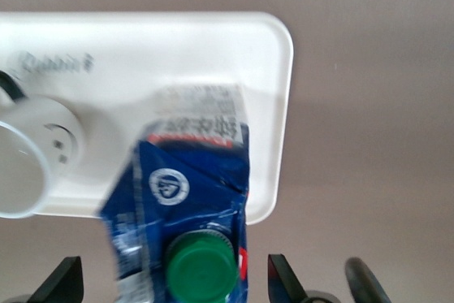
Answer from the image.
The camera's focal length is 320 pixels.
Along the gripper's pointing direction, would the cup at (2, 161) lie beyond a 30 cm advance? Nope
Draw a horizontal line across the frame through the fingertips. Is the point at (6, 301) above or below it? Below
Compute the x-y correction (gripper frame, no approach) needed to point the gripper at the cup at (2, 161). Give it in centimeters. 17.8 left / 2.8 up
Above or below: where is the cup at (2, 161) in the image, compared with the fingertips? Above
